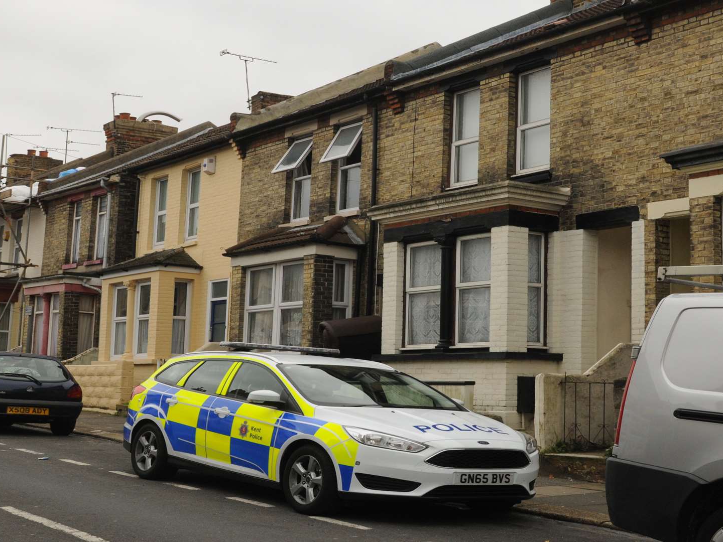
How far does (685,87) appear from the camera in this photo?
1330 centimetres

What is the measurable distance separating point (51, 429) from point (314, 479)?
30.8 ft

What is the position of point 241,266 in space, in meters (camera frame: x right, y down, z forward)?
(-2.53, -0.10, 20.90)

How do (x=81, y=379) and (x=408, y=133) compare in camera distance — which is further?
(x=81, y=379)

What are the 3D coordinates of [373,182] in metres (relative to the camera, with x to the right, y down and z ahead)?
(0.23, -1.68, 18.63)

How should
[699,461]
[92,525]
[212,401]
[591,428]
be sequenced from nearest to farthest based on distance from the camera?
1. [699,461]
2. [92,525]
3. [212,401]
4. [591,428]

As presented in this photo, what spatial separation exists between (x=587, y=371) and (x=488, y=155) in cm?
452

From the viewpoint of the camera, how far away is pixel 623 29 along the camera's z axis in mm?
14309

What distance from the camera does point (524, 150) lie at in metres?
16.0

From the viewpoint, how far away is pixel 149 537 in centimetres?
749

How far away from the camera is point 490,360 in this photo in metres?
14.5

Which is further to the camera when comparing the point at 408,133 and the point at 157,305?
the point at 157,305

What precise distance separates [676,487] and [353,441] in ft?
10.5

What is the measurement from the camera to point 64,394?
16.1 m

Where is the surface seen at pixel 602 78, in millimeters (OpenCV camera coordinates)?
(3590, -2873, 14529)

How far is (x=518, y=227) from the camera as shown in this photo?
14.6 m

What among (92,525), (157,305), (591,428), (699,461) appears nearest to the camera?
(699,461)

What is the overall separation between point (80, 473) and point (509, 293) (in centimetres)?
654

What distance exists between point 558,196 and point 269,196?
8330 millimetres

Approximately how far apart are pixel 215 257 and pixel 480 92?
8.83 m

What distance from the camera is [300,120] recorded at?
20.7 metres

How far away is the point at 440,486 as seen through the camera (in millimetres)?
8255

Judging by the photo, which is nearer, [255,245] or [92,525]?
[92,525]
